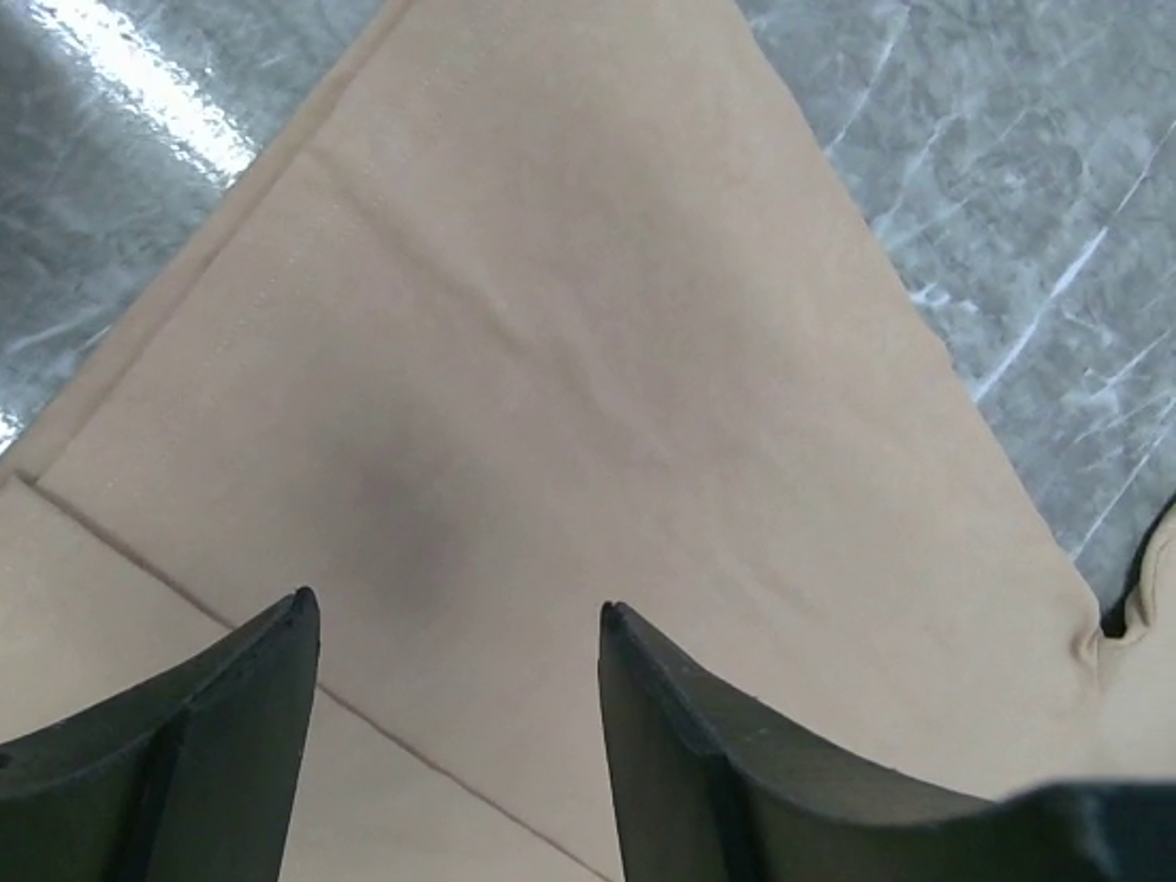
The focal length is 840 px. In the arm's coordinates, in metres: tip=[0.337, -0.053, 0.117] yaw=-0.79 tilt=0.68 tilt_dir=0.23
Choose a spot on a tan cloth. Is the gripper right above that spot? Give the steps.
Tan cloth: pixel (547, 332)
Spot straight below the gripper: (332, 474)
Offset right in the image ≈ 0.066 m
Offset up in the image ≈ 0.038 m
Image right, in the arm's axes = (cos(yaw), sin(yaw)) = (cos(-0.79), sin(-0.79)) = (0.704, -0.710)
Image up, in the arm's axes = (-sin(yaw), cos(yaw)) = (0.710, 0.704)
Move = offset right × image right + offset up × image up = 0.066 × (0.704, -0.710) + 0.038 × (0.710, 0.704) = (0.073, -0.020) m
Target = tip + move = (0.337, -0.053) + (0.073, -0.020) = (0.410, -0.073) m
Length of the move = √(0.073² + (-0.020)²) = 0.076 m
Lined up (within 0.02 m)? 0.076 ≥ 0.02, so no
